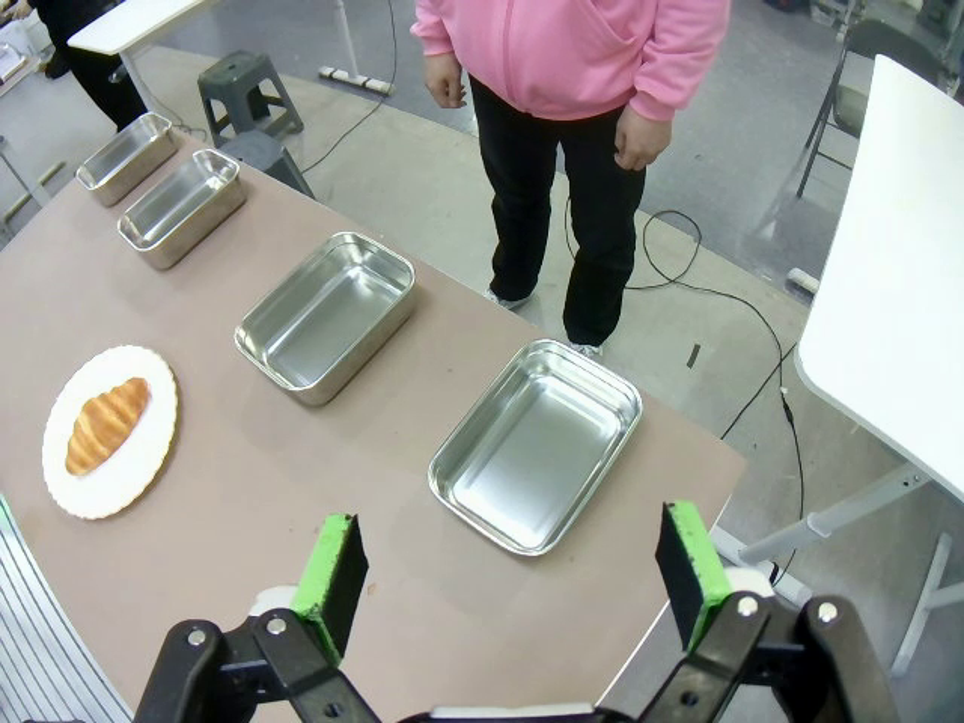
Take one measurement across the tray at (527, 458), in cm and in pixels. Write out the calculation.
Real span ≈ 13.1 cm
Edge pixels: (478, 402), (597, 487)
Span in the image = √((597 − 478)² + (487 − 402)²) = 146 px
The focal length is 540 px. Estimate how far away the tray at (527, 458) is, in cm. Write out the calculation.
Depth = focal length × real span / span in the image = 540 × 13.1 / 146 = 48.5 cm
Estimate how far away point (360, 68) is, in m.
2.474
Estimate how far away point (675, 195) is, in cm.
192.1
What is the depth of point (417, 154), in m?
2.115
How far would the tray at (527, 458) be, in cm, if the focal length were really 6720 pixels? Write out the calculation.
Depth = focal length × real span / span in the image = 6720 × 13.1 / 146 = 603.0 cm
